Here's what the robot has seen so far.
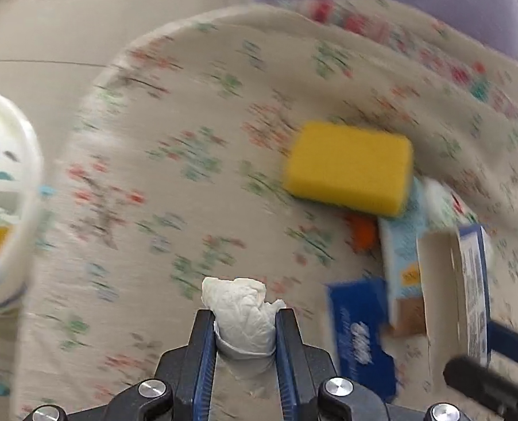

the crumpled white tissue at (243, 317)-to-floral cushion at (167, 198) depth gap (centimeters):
12.7
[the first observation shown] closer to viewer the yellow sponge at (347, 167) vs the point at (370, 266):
yellow sponge at (347, 167)
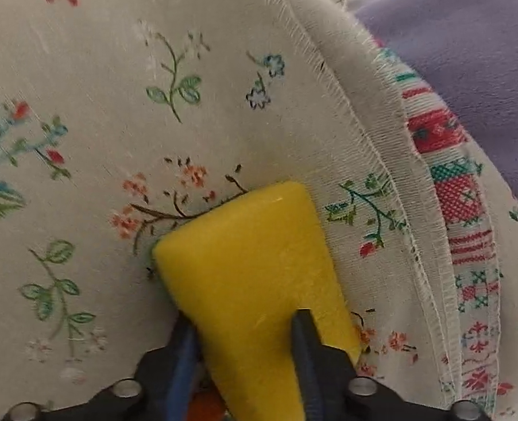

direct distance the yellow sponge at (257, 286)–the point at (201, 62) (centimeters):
8.3
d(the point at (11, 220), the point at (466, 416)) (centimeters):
13.5
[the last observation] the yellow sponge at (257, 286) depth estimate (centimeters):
11.0
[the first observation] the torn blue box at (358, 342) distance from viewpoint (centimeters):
23.6
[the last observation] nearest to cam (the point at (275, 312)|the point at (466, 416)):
point at (466, 416)
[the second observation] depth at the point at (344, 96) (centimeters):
11.3
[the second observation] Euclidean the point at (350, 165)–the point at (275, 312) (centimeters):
5.7
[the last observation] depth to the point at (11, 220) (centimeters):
8.9
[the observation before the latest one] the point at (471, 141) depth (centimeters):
28.7
